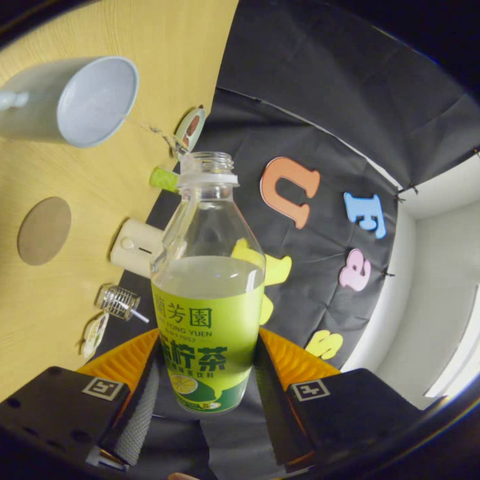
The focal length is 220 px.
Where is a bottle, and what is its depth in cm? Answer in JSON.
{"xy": [207, 279], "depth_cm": 9.0}
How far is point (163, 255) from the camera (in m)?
0.101
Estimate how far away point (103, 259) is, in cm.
55.5
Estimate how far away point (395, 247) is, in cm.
104.0
